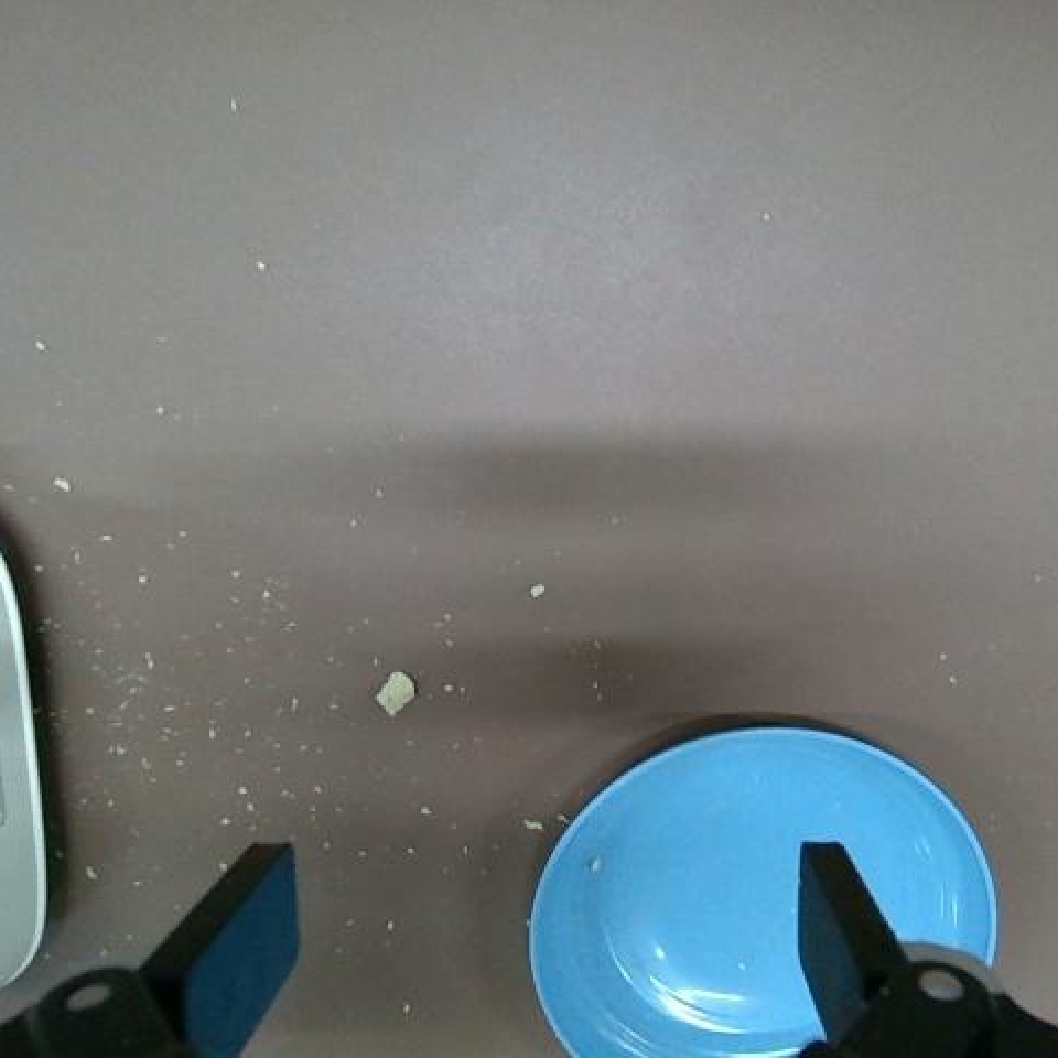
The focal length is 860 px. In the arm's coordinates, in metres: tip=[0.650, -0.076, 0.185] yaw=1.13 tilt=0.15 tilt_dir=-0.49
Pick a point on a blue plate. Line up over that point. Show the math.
Blue plate: at (664, 942)
Spot straight below the gripper: (582, 580)
Error right in the picture ≈ 0.032 m
Error up in the picture ≈ -0.168 m
Picture right, in the arm's axes = (cos(yaw), sin(yaw)) = (cos(1.13), sin(1.13)) = (0.427, 0.904)
Picture up, in the arm's axes = (-sin(yaw), cos(yaw)) = (-0.904, 0.427)
Move = error right × picture right + error up × picture up = 0.032 × (0.427, 0.904) + (-0.168) × (-0.904, 0.427) = (0.166, -0.043) m
New position = tip + move = (0.650, -0.076) + (0.166, -0.043) = (0.816, -0.119) m
Distance to move = √(0.166² + (-0.043)²) = 0.171 m
Lined up already (within 0.02 m)? 0.171 ≥ 0.02, so no
